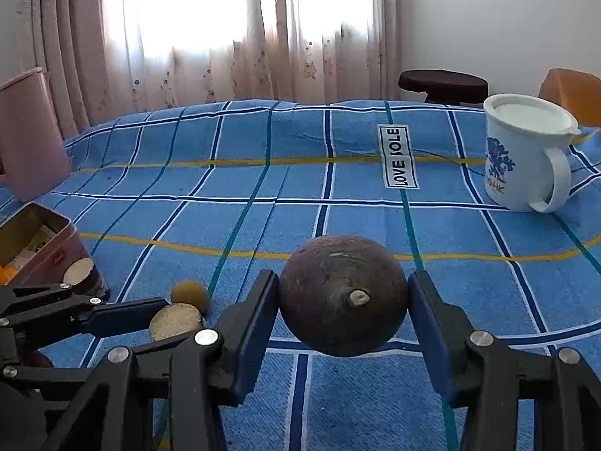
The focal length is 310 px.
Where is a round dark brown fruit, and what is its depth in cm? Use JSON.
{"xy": [344, 290], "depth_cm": 9.8}
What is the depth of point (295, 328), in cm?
10.5
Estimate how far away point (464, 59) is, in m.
2.083
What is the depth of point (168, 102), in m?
1.091
